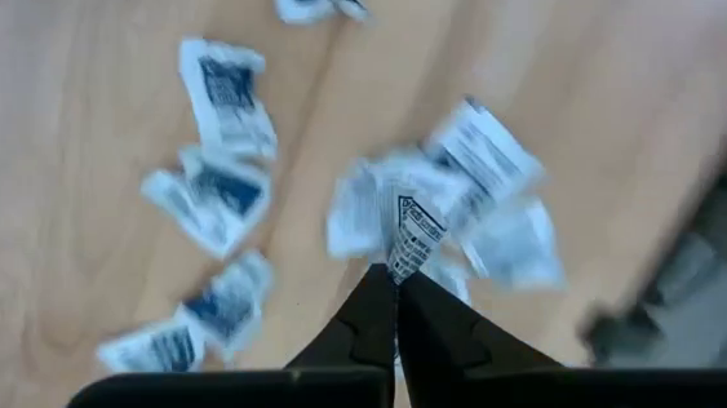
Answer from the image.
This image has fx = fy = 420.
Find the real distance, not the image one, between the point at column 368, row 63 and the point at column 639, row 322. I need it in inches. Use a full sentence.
The real-world distance between the point at column 368, row 63 and the point at column 639, row 322 is approximately 9.3 in.
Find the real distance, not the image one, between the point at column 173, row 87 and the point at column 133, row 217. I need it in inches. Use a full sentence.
The real-world distance between the point at column 173, row 87 and the point at column 133, row 217 is approximately 2.4 in.
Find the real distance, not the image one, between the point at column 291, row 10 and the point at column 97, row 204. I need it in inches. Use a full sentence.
The real-world distance between the point at column 291, row 10 and the point at column 97, row 204 is approximately 4.6 in.
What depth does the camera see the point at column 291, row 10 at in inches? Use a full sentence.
The camera sees the point at column 291, row 10 at a depth of 6.5 in.
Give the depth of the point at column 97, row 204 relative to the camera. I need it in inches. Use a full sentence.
The camera is separated from the point at column 97, row 204 by 6.9 in.
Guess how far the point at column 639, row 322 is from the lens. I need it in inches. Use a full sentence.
The scene depth at the point at column 639, row 322 is 10.5 in.
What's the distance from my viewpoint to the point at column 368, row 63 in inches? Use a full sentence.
The point at column 368, row 63 appears at a camera distance of 7.0 in.
